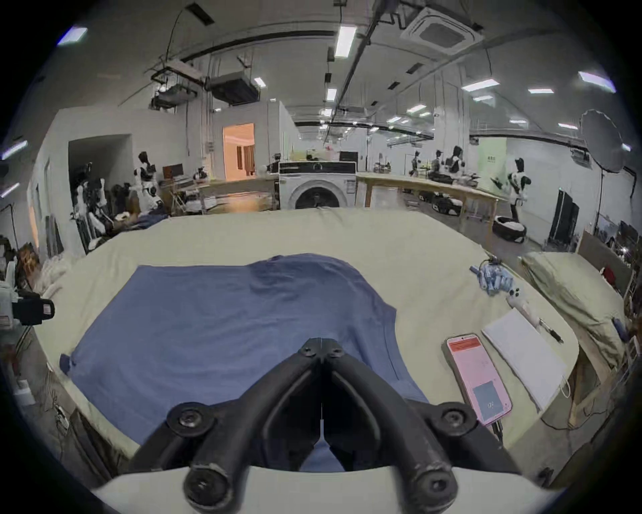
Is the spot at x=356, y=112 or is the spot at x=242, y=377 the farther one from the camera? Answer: It's the spot at x=356, y=112.
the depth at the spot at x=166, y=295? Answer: The camera is 1.1 feet from the spot at x=166, y=295.
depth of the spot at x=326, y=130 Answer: About 22.1 feet from the camera.
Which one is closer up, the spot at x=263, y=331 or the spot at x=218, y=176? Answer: The spot at x=263, y=331 is nearer.
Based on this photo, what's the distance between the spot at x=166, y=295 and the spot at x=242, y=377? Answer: Around 1.0 feet, point to point.
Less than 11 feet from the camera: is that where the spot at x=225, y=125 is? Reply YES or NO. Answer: NO
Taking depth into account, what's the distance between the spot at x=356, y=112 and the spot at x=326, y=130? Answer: Approximately 5.2 feet.
